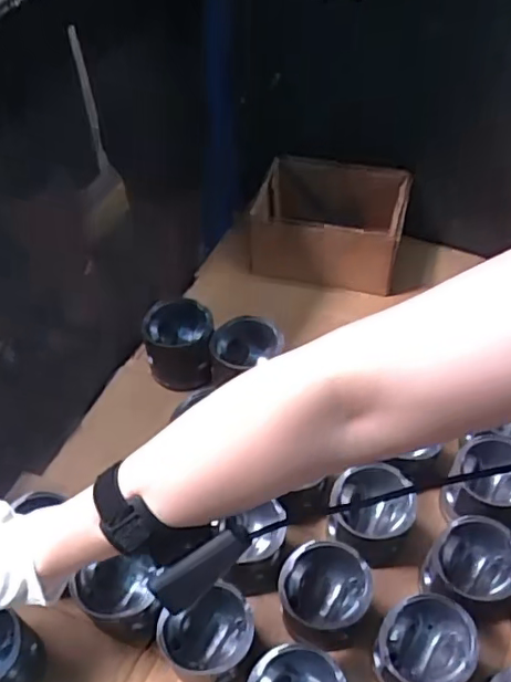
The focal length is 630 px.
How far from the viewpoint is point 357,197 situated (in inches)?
36.88

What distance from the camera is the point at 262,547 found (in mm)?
573

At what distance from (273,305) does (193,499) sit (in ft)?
1.84

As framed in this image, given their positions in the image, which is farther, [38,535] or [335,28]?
[335,28]

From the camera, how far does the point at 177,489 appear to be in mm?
358

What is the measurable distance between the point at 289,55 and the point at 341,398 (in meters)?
0.68

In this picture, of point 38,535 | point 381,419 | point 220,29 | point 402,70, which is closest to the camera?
point 381,419

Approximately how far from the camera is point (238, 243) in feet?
2.89

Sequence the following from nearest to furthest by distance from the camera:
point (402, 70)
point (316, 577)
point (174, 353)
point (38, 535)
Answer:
point (38, 535) < point (316, 577) < point (174, 353) < point (402, 70)

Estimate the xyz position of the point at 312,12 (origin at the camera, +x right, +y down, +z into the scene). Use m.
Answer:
(0.067, -0.357, 0.822)

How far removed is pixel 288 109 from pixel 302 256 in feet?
0.81

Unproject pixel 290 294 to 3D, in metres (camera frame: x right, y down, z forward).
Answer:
(0.049, -0.054, 0.901)

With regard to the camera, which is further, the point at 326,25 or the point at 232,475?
the point at 326,25

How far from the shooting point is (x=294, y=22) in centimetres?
83.3

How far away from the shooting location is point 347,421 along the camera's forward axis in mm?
331

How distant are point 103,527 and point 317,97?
77.0 cm

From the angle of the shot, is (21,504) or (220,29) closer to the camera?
(21,504)

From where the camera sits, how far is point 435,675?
486 mm

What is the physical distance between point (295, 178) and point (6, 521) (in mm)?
641

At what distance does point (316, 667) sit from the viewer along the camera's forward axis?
0.52m

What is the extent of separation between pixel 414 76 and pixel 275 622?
30.77 inches

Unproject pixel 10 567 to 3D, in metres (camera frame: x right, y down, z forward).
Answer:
(-0.157, 0.146, 0.385)

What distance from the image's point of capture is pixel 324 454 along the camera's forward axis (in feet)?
1.13
